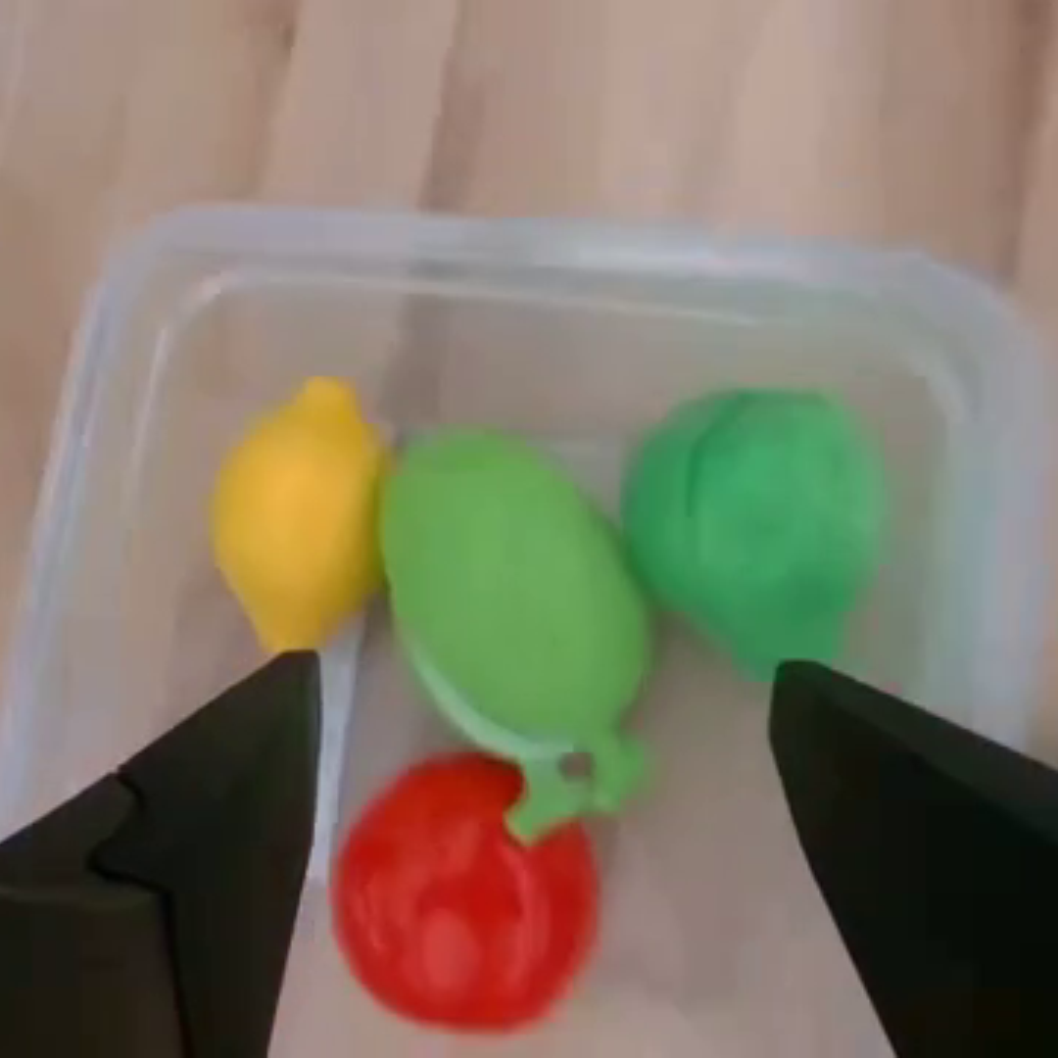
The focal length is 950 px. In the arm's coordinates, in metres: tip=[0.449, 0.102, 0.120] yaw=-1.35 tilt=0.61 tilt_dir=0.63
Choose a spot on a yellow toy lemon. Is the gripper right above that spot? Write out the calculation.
Yellow toy lemon: pixel (298, 515)
Going straight down, the gripper lands at: (612, 709)
Gap right in the image ~ -0.062 m
Gap up in the image ~ 0.040 m
Image right, in the arm's axes = (cos(yaw), sin(yaw)) = (cos(-1.35), sin(-1.35)) = (0.219, -0.976)
Image up, in the arm's axes = (-sin(yaw), cos(yaw)) = (0.976, 0.219)
Move = gap right * image right + gap up * image up = -0.062 * (0.219, -0.976) + 0.040 * (0.976, 0.219) = (0.025, 0.069) m
Target = tip + move = (0.449, 0.102) + (0.025, 0.069) = (0.474, 0.171) m
Length of the move = sqrt(0.025**2 + 0.069**2) = 0.073 m
Lined up (within 0.02 m)? 0.073 >= 0.02, so no
